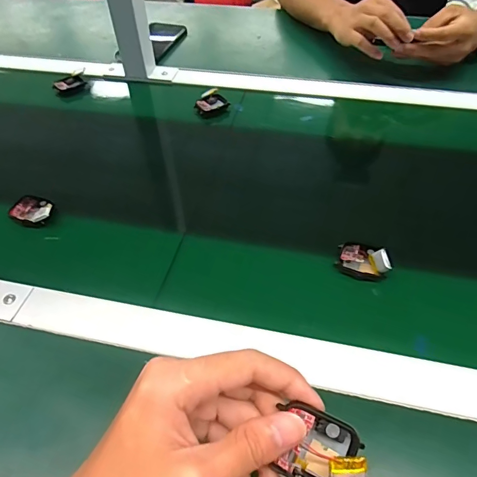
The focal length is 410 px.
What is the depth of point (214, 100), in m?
0.591
